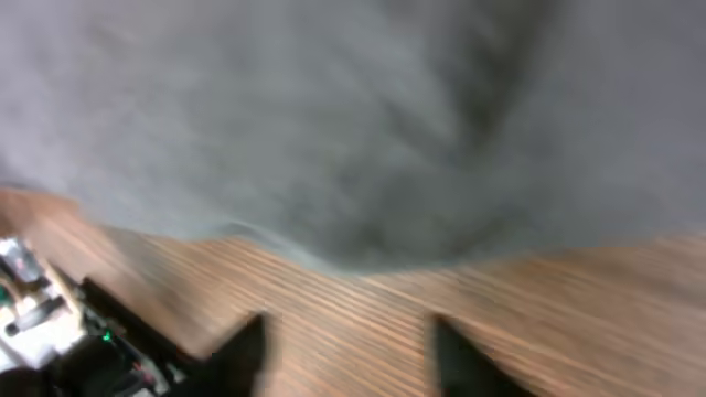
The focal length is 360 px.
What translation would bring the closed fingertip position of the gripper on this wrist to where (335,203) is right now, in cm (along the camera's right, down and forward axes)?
(-0.5, -3.3, 3.3)

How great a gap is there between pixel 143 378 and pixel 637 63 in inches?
20.66

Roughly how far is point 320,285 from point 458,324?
0.062 m

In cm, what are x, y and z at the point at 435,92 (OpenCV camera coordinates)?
(2.0, -2.5, 8.5)

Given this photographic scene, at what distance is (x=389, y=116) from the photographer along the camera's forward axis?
3.80 inches

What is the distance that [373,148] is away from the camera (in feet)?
0.349

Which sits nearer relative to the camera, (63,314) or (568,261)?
(568,261)

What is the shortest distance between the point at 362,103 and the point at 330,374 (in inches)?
6.32

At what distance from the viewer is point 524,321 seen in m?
0.104

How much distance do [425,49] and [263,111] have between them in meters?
0.065

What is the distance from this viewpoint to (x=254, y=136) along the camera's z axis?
0.442 ft

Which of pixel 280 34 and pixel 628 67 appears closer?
pixel 628 67

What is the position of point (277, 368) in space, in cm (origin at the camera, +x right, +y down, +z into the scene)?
(-4.9, 11.7, 24.4)

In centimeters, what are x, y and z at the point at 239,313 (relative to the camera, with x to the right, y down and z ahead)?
(-7.1, 7.6, 23.2)

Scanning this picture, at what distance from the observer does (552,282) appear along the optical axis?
0.305ft

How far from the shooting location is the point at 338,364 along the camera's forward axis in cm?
18.8

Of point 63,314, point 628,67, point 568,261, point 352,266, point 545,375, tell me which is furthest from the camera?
point 63,314

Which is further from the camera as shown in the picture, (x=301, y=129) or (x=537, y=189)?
(x=301, y=129)

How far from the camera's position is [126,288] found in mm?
395

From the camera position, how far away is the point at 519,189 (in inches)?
3.36

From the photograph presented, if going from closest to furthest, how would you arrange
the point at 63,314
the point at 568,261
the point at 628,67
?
the point at 628,67 < the point at 568,261 < the point at 63,314

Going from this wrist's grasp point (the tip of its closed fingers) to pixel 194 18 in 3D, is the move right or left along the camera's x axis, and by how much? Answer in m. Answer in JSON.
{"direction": "left", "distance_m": 0.052}

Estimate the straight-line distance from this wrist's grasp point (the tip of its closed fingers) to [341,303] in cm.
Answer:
6.3

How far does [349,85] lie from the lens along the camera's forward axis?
9.9 cm

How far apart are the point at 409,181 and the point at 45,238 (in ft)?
2.201

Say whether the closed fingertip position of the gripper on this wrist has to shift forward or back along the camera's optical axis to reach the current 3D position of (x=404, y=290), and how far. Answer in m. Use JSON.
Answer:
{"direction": "forward", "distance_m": 0.033}
